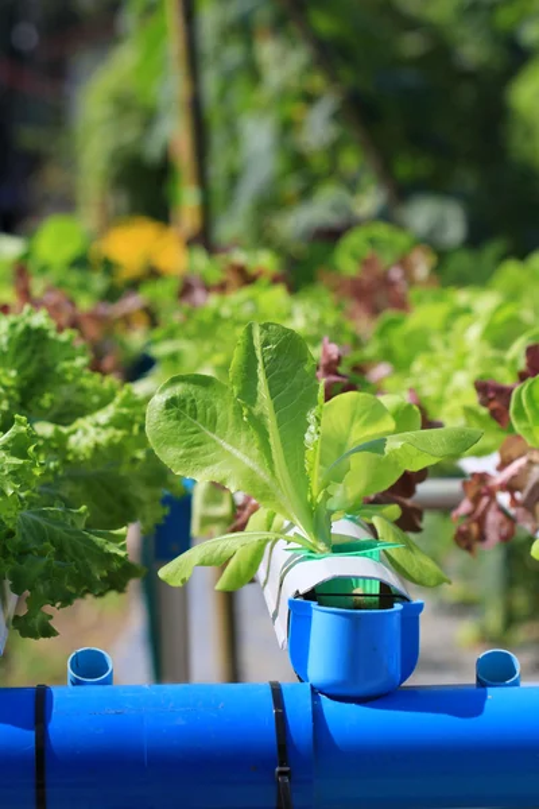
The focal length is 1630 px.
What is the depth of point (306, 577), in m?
0.854
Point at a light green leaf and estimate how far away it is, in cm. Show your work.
Pixel: (279, 407)
Edge pixels: (266, 324), (306, 531)
Span in the image = √((306 − 266)² + (531 − 324)²) = 211 px
True span ≈ 11.7 cm
Distance = focal length × true span / span in the image = 1630 × 11.7 / 211 = 90.4 cm
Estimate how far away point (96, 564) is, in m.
0.915
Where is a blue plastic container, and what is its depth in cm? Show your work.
Pixel: (353, 647)
Edge pixels: (289, 646), (418, 649)
Span in the image = √((418 − 289)² + (649 − 646)²) = 129 px
True span ≈ 6.6 cm
Distance = focal length × true span / span in the image = 1630 × 6.6 / 129 = 83.4 cm
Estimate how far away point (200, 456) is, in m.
0.903
